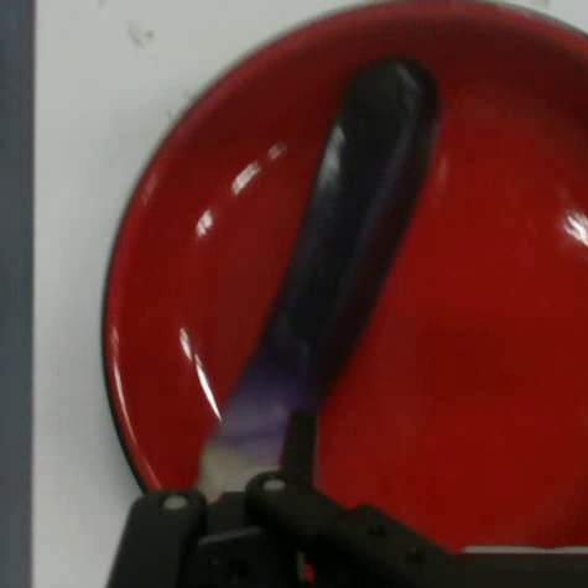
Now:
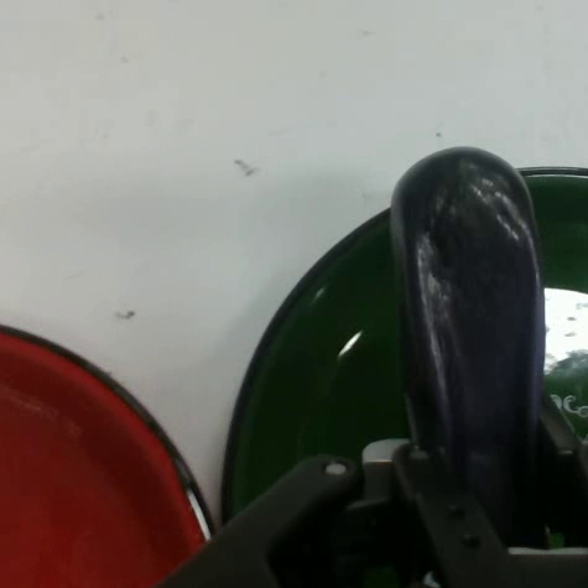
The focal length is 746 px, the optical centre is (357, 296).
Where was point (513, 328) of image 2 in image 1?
out of view
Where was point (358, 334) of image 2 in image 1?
out of view
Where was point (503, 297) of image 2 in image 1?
out of view
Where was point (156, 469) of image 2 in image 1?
out of view
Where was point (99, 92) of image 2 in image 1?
out of view
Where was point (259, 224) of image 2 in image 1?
out of view
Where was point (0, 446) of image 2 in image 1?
[458, 121]
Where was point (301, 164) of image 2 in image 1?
out of view
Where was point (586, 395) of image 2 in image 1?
out of view
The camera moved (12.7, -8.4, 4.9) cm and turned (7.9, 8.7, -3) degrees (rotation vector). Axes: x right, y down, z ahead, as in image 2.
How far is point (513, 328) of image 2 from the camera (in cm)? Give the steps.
In image 1: out of view, so can't triangulate
Depth by eye ~ 15.6 cm
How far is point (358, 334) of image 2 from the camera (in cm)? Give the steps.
In image 1: out of view, so can't triangulate
Depth by eye ~ 27.7 cm
